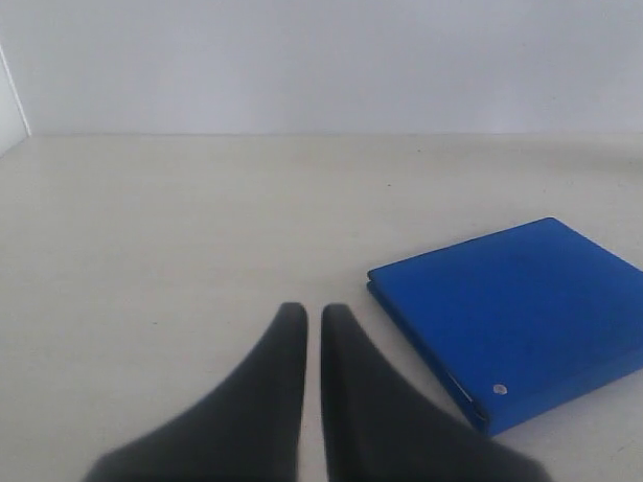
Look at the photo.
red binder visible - 0
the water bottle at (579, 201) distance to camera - water bottle not visible
